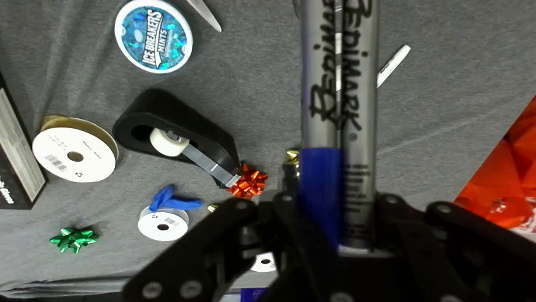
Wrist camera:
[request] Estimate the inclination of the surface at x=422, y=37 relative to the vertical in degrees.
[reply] 90
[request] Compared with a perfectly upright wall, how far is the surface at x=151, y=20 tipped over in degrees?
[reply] 89
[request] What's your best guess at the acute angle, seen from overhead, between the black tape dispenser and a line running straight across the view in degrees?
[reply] 38
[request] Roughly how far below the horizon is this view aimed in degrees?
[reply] 48
